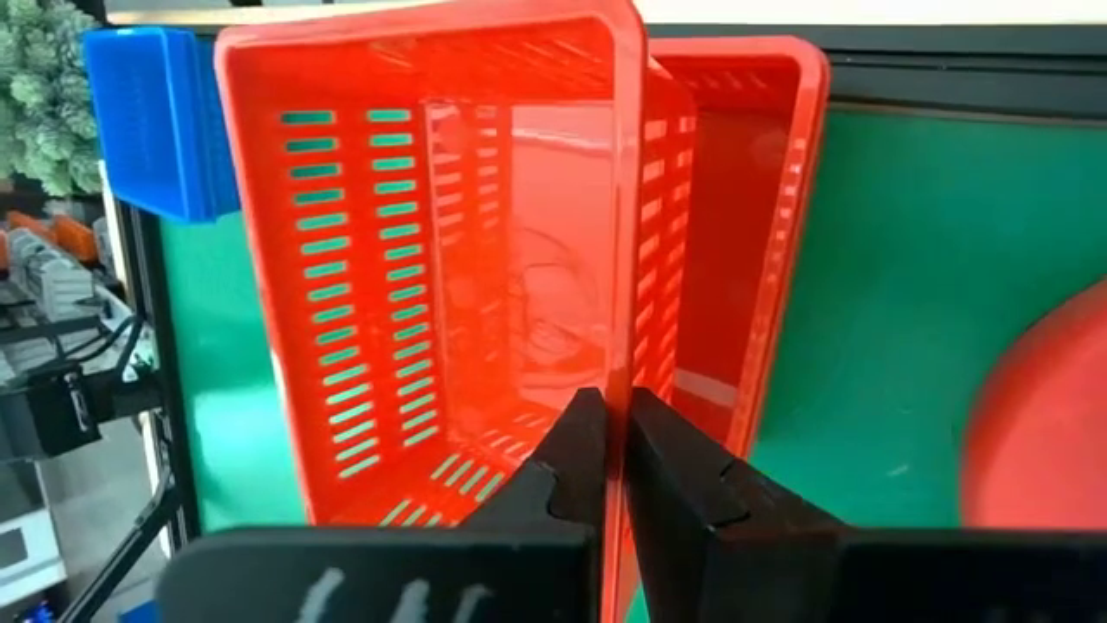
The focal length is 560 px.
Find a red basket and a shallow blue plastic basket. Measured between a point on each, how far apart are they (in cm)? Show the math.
Red basket: pixel (471, 146), depth: about 18.0 cm
Shallow blue plastic basket: pixel (151, 70), depth: about 41.1 cm
Offset in the image plane: about 30.1 cm
Depth offset = 41.1 - 18.0 = 23.1 cm
Distance = sqrt(offset in the image plane^2 + depth offset^2) = sqrt(30.1^2 + 23.1^2) = 37.9 cm
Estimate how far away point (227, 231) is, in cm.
48.1
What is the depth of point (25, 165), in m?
0.445
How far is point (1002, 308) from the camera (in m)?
0.162
